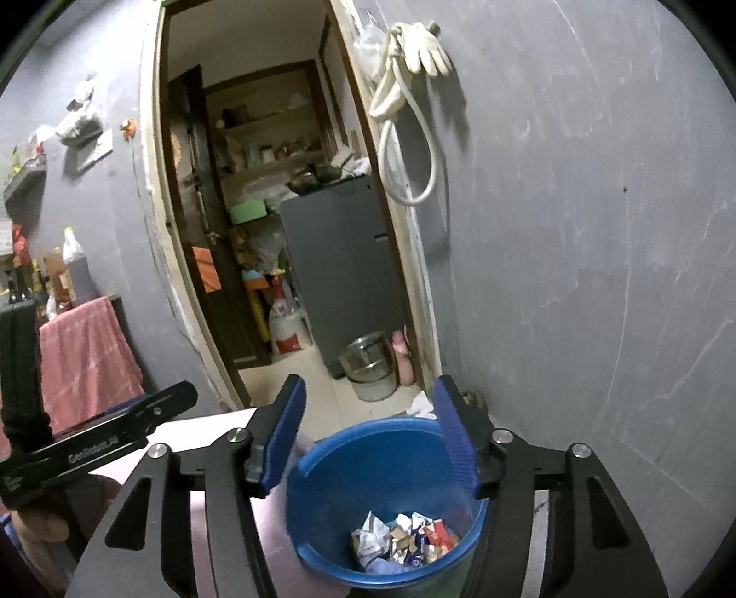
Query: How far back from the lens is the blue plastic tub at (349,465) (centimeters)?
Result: roughly 40.2 centimeters
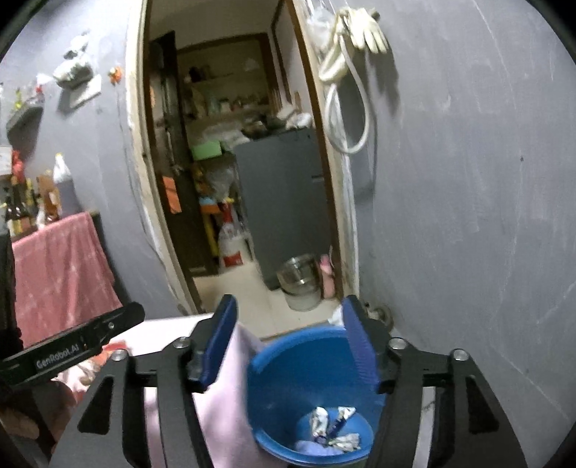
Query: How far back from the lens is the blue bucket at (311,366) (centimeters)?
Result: roughly 40.3 centimeters
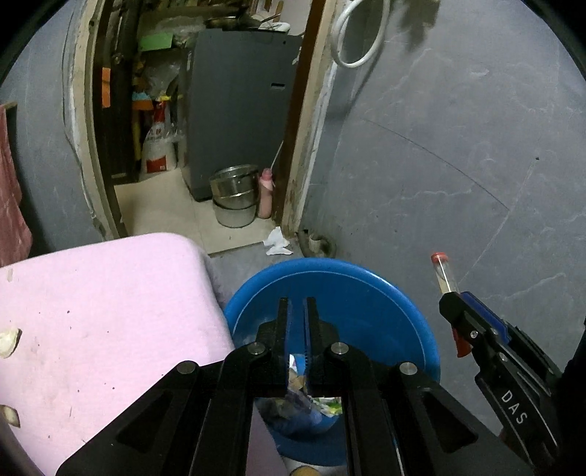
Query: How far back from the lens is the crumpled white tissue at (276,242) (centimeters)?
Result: roughly 94.8 centimeters
